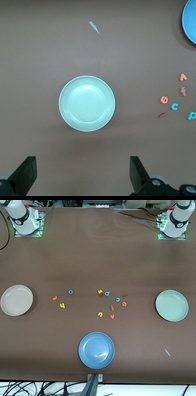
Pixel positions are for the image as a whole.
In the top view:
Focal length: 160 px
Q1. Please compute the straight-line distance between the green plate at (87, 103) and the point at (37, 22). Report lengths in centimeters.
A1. Somewhere around 33.9 centimeters.

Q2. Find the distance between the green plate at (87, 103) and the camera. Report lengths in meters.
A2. The green plate at (87, 103) sits about 0.572 meters away.

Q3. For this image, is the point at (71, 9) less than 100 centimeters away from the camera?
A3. Yep.

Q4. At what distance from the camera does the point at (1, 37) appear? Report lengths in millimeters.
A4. Around 551 millimeters.

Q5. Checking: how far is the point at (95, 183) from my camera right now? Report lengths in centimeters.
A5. Somewhere near 60.4 centimeters.

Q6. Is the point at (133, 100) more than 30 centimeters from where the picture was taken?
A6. Yep.

